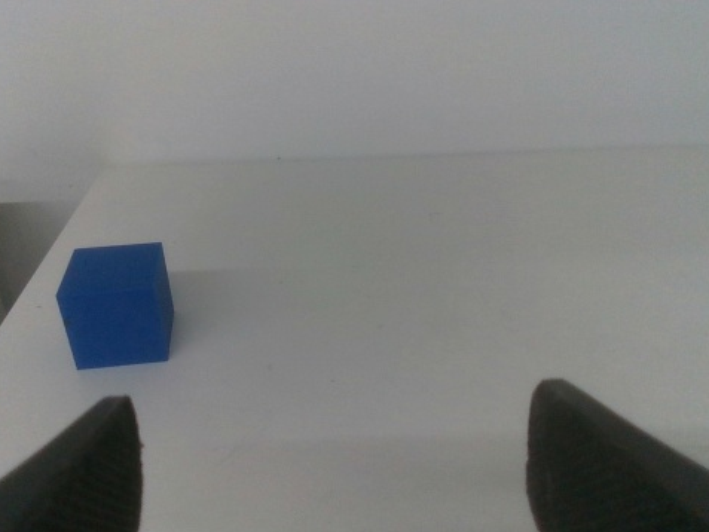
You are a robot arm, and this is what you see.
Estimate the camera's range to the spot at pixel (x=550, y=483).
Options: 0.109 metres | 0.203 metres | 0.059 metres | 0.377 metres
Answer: 0.109 metres
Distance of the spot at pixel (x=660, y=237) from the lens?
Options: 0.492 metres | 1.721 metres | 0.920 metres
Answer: 0.492 metres
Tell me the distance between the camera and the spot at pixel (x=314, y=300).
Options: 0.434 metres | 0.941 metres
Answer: 0.434 metres
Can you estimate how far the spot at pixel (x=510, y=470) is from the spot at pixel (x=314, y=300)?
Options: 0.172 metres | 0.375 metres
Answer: 0.172 metres
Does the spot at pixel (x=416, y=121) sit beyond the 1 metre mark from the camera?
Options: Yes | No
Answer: No
